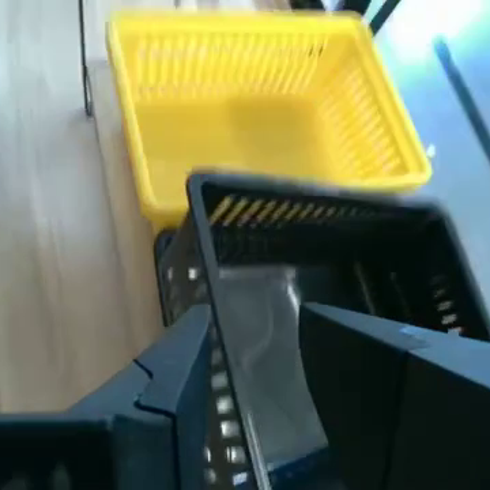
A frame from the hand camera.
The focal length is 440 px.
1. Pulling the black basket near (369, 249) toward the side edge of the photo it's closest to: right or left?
Right.
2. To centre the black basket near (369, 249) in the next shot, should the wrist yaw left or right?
Right.
